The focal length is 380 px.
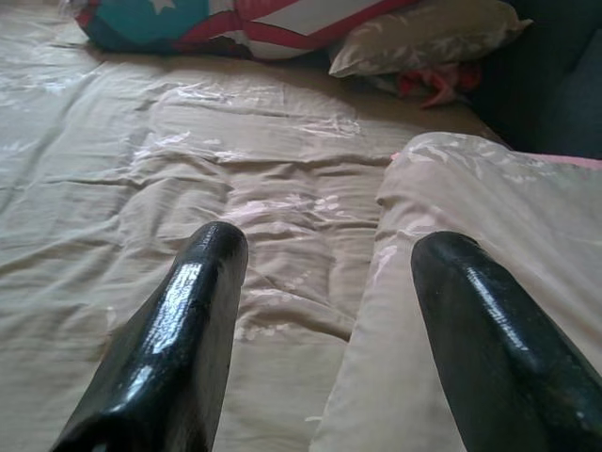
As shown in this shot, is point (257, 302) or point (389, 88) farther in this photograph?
point (389, 88)

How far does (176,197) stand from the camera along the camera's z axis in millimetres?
585

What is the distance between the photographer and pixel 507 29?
0.86 meters

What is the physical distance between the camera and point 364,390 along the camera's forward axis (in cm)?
30.7

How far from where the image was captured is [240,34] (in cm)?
94.7

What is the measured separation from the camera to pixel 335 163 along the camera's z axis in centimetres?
72.0

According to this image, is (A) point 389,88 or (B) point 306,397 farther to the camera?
(A) point 389,88

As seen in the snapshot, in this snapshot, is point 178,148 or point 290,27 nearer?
point 178,148

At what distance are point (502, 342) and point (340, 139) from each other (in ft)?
2.44

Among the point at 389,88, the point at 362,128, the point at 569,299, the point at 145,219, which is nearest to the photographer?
the point at 569,299

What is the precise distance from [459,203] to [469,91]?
65.7 cm

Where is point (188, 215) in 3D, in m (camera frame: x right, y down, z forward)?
(-0.170, -0.017, 0.558)

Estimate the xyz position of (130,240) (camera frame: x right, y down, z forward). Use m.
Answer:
(-0.232, 0.018, 0.505)

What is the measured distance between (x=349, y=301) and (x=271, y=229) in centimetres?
15.9

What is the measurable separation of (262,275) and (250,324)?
0.245ft

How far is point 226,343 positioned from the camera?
83mm

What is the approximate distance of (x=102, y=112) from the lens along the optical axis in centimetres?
72.8

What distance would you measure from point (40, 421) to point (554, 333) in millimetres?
413

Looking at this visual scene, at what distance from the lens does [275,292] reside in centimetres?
47.8

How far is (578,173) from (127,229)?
0.66 metres

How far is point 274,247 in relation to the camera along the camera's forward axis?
540 millimetres

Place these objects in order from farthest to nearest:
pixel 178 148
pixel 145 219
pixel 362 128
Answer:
pixel 362 128
pixel 178 148
pixel 145 219

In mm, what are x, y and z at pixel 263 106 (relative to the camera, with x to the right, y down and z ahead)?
(-90, -261, 832)
